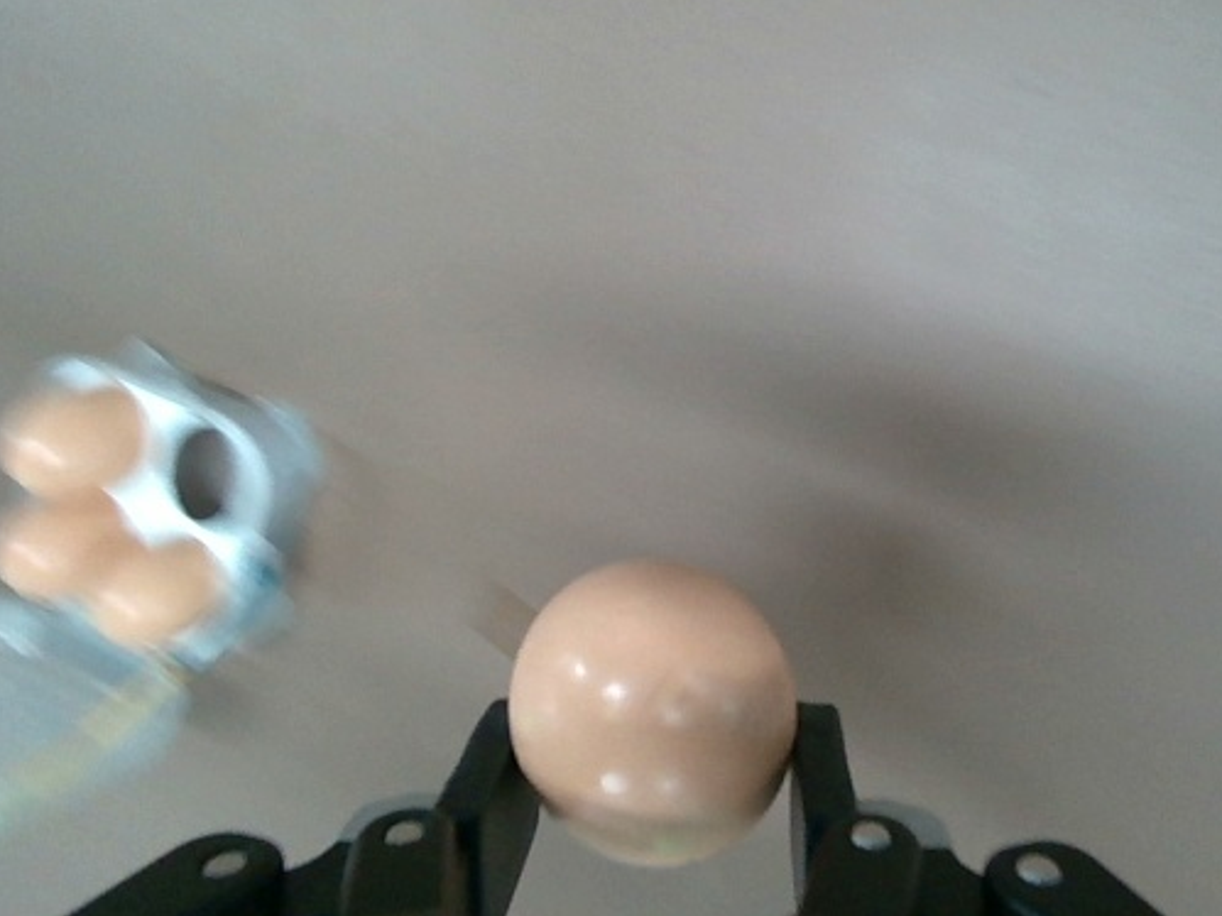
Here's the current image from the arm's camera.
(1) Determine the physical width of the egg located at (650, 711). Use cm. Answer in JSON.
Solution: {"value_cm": 4.2}
